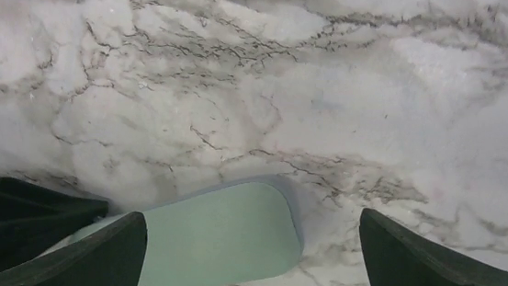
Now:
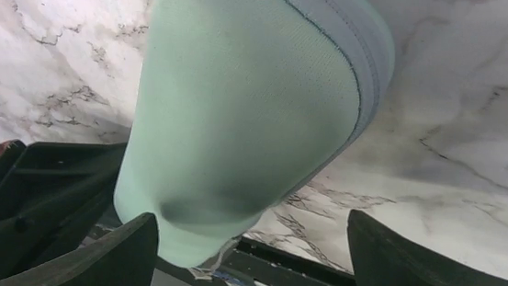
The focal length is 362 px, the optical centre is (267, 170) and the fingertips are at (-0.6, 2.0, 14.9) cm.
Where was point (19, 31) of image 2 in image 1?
[41, 124]
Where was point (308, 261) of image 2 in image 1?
out of view
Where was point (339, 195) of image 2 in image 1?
out of view
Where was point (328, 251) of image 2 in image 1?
out of view
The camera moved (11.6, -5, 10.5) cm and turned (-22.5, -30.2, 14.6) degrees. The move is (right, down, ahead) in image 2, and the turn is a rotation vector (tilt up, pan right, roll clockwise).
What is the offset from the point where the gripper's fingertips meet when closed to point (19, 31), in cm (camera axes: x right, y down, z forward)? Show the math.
Same point in image 1: (41, 124)
Lens distortion: small
Without the rotation = (41, 124) rotated by (22.5, 30.2, -14.6) degrees = (225, 19)
Disparity in x = 225 − 19 = 206 px
Pixels from centre = 225 − 267 = -42 px
Depth = (focal length × move right − pixels from centre × move ahead) / disparity = (362 × 11.6 − (-42) × 10.5) / 206 = (4199.2 − (-441)) / 206 = 4640.2 / 206 = 22.5 cm
Right of the camera ≈ -15.6 cm
Down from the camera ≈ -8.7 cm
From the fingertips = (right, down, depth) − fingertips = (-15.6, -8.7, 22.5) − (-0.6, 2.0, 14.9) = (-15.0, -10.7, 7.6) cm
Would the fingertips close on that exact spot? no
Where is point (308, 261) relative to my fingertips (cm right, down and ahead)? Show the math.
Same point in image 1: out of view, so can't triangulate
Depth by eye ≈ 25.6 cm
Right of the camera = (x − centre x) × depth / focal length = (308 − 267) × 25.6 / 362 = 2.9 cm
Down from the camera = (y − centre y) × depth / focal length = (261 − 170) × 25.6 / 362 = 6.4 cm
From the fingertips = (right, down, depth) − fingertips = (2.9, 6.4, 25.6) − (-0.6, 2.0, 14.9) = (3.5, 4.4, 10.7) cm
Would the fingertips close on that exact spot? no
